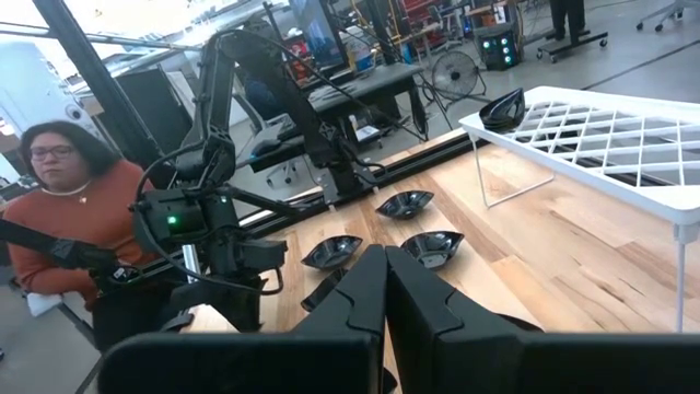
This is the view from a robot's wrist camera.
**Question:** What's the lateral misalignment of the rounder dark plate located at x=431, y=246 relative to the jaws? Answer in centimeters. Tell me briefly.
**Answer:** 10.5 centimeters right, roughly.

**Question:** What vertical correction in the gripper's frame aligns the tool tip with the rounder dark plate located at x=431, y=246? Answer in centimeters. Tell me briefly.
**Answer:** It's 19.0 centimeters down.

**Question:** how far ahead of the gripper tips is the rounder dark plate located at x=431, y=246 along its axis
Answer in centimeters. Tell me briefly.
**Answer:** 36.1 centimeters ahead.

